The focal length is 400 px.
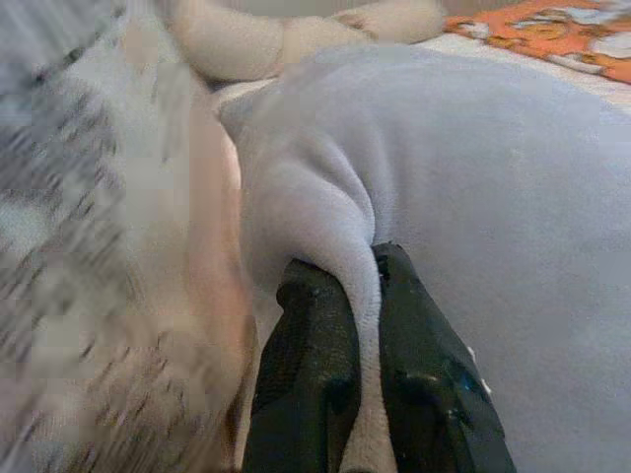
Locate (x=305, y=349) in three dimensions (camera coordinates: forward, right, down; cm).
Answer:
(6.3, -0.2, 1.7)

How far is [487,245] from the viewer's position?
10.1 cm

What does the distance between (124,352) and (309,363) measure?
0.522ft

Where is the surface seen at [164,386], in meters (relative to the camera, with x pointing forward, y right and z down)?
(0.211, -0.079, 0.076)

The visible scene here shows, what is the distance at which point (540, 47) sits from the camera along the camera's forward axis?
89.8cm

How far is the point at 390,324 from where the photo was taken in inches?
2.62

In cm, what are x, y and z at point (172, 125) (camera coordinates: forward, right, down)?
(48.5, -17.4, -13.8)

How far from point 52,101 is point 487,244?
0.23 metres

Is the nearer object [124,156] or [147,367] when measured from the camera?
[147,367]

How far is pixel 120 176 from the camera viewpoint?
263 mm

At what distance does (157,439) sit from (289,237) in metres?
0.15

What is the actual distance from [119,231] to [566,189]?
0.723ft

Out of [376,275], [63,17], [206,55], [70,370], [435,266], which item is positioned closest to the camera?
[376,275]

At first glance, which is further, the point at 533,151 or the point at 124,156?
the point at 124,156

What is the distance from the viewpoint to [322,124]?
0.12 meters

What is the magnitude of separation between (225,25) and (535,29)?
75.7 centimetres

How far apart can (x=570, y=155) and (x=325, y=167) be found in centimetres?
6.9

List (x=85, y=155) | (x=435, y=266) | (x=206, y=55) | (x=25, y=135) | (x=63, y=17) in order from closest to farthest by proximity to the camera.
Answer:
(x=435, y=266)
(x=25, y=135)
(x=85, y=155)
(x=63, y=17)
(x=206, y=55)

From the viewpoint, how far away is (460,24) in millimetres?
1111

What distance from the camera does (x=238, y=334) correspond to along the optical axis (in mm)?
384

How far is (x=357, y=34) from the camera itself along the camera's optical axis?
1.03 m

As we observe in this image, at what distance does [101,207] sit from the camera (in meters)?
0.22

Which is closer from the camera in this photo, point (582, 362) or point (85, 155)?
point (582, 362)
